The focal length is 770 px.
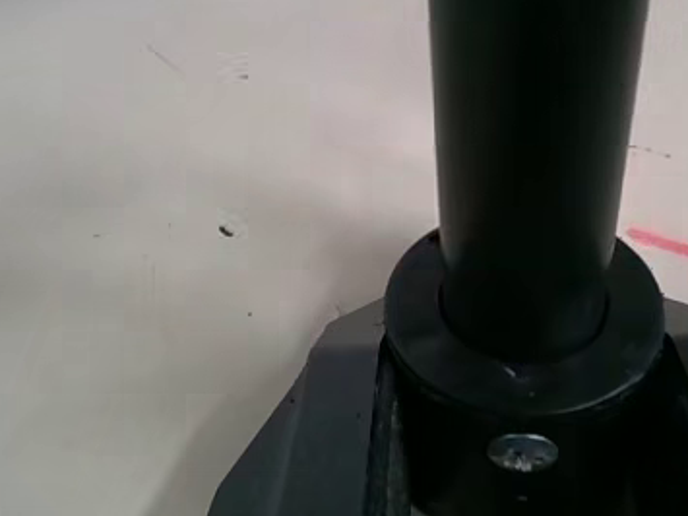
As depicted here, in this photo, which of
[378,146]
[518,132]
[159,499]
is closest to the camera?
[518,132]

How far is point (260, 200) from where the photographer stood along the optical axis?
5.04 inches

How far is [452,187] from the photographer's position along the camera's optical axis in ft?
0.22

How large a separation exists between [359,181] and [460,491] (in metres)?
0.06

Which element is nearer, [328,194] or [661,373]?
[661,373]

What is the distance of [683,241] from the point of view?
0.12m

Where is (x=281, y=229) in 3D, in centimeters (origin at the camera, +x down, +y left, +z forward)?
(-0.5, 1.0, 12.3)

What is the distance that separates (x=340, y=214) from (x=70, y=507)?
5.7 centimetres

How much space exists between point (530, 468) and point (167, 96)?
0.11 m

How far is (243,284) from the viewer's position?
116 mm

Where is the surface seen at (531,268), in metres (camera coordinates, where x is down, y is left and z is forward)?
(0.001, -0.017, 0.066)

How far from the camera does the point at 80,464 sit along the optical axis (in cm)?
9.9

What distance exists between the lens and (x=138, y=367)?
10.8cm

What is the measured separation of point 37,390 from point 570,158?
80 millimetres

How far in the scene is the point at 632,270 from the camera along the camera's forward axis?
0.08m

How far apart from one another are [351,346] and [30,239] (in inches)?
2.75

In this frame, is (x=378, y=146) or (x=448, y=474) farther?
(x=378, y=146)

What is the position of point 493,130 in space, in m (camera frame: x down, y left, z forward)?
(-0.010, -0.012, 0.059)

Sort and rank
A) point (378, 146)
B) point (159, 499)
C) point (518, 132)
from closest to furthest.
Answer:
1. point (518, 132)
2. point (159, 499)
3. point (378, 146)

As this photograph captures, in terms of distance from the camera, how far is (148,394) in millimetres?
105

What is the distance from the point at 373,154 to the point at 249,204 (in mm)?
23

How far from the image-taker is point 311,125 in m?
0.14
